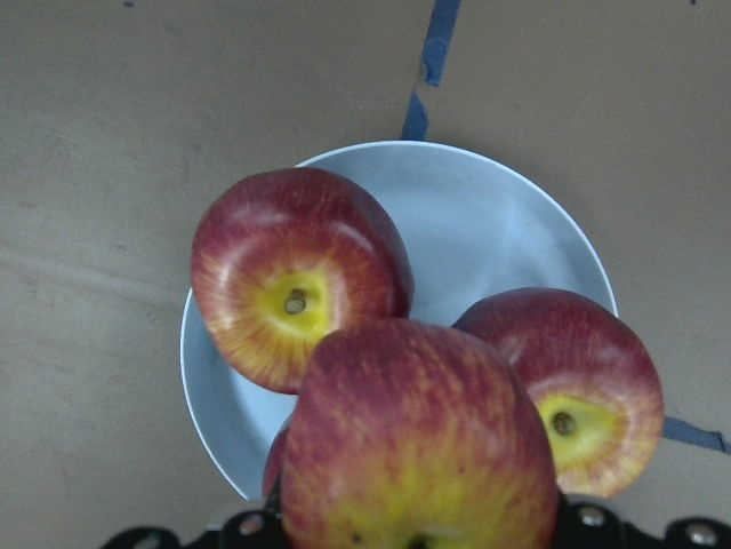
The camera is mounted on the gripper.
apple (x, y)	(411,459)
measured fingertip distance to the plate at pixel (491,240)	10.6 centimetres
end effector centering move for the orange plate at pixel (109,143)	Not in view
